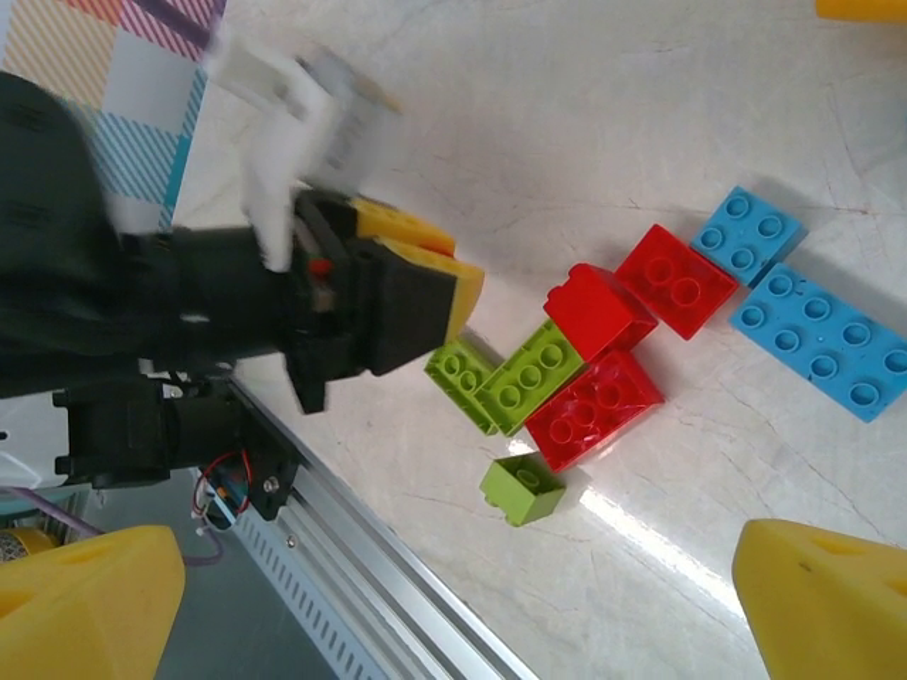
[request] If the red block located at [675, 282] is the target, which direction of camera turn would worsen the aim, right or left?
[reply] left
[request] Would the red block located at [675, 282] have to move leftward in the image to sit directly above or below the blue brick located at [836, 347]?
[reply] no
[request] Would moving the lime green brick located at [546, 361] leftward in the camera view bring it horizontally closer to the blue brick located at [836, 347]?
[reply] no
